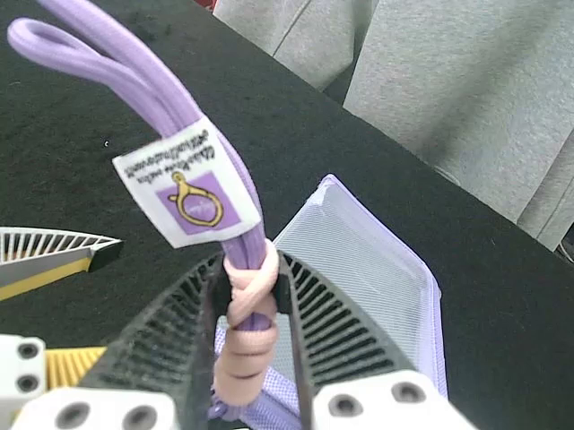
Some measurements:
Prompt: From where this photo was taken, how far away is the surface at [172, 395]?
A. 0.798 m
B. 0.370 m
C. 0.172 m
D. 0.080 m
Response: D

Prompt: What's the range from the camera to the surface at [54, 262]?
A. 0.079 m
B. 0.172 m
C. 0.255 m
D. 0.116 m
Response: B

Prompt: Say whether the surface at [210, 312] sits closer to the lens than the surface at [91, 385] does.
A. No
B. Yes
Response: A

